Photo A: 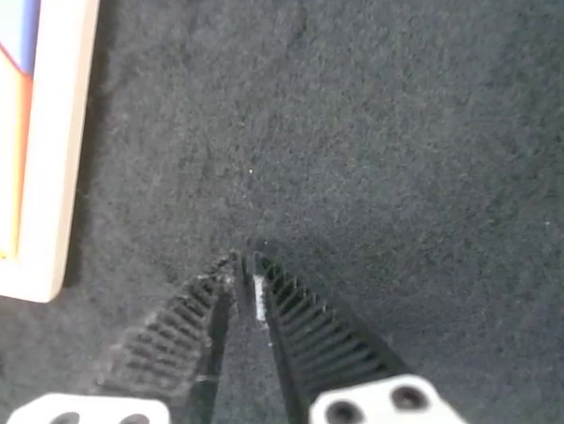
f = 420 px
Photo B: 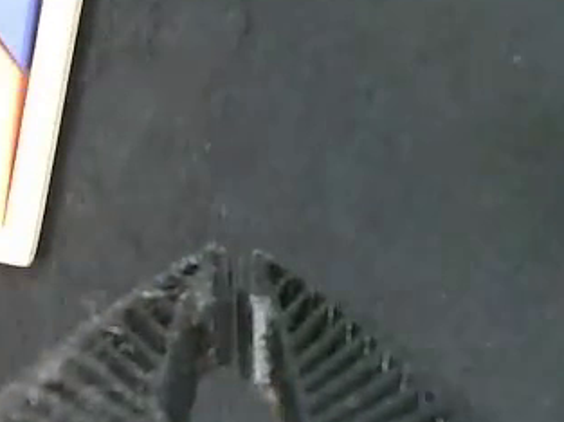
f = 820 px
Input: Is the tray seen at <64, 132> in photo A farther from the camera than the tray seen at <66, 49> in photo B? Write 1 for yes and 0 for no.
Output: 0
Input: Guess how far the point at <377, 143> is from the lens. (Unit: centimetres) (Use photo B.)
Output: 25.9 centimetres.
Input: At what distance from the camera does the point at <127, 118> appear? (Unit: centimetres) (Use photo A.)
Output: 11.3 centimetres.
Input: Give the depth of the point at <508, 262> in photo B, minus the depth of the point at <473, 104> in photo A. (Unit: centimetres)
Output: 15.2 centimetres.
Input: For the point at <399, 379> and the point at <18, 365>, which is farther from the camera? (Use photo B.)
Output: The point at <18, 365>.
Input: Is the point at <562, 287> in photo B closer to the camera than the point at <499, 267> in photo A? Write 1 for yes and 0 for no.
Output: 0
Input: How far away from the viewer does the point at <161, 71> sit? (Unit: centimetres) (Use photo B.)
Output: 25.3 centimetres.
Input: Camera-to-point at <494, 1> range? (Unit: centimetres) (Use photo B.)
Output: 25.4 centimetres.
